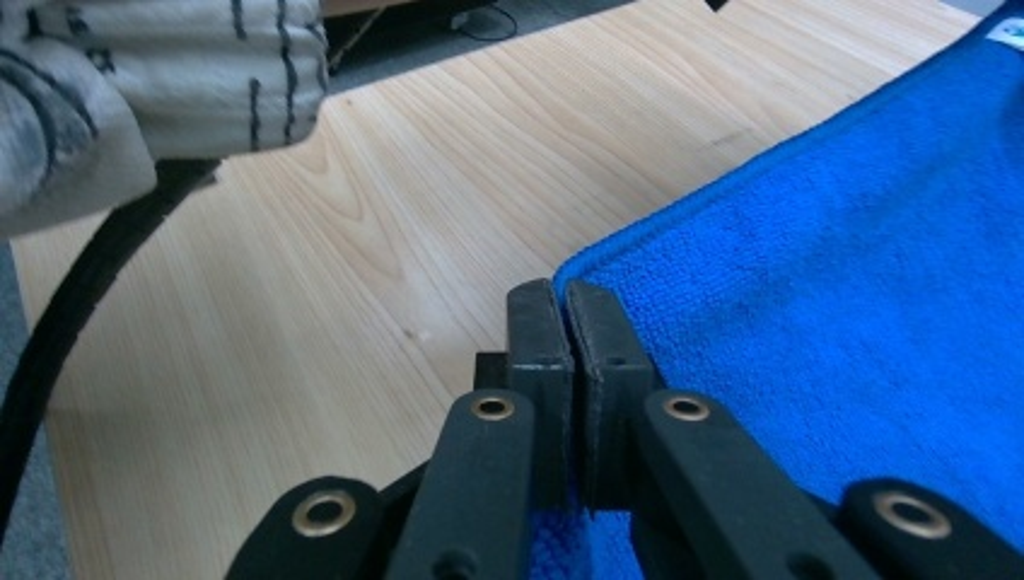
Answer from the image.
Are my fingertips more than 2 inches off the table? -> Yes.
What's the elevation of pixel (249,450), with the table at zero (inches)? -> 0.0 inches.
